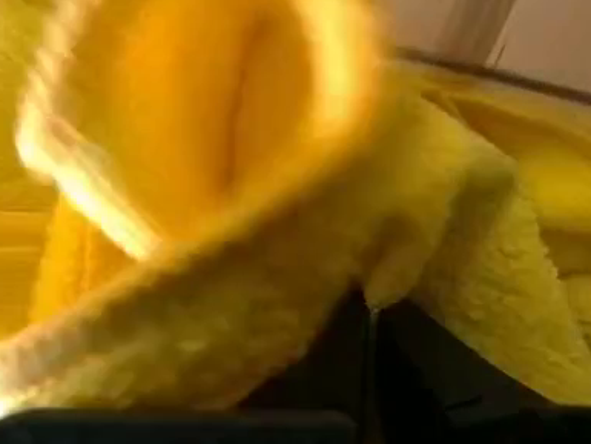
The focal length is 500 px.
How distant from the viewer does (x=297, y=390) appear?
62mm

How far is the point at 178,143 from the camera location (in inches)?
4.01

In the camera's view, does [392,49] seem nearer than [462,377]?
No

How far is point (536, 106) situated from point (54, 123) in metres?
0.145

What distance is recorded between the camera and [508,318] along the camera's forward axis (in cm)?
10.2

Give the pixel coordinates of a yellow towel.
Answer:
(200, 146)

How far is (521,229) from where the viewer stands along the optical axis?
106 mm

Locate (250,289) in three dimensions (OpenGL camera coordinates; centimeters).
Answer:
(-0.8, -1.2, -8.6)

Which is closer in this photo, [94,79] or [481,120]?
[94,79]

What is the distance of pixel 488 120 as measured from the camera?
13.8 centimetres

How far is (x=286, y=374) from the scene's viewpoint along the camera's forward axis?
0.218ft

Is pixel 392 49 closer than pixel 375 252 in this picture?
No

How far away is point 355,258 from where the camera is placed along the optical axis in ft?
0.315

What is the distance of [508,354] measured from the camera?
0.328 ft

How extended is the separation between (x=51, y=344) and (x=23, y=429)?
0.152 feet

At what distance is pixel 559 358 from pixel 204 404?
0.073 meters

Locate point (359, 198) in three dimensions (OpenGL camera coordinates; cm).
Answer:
(1.2, 0.4, -9.4)
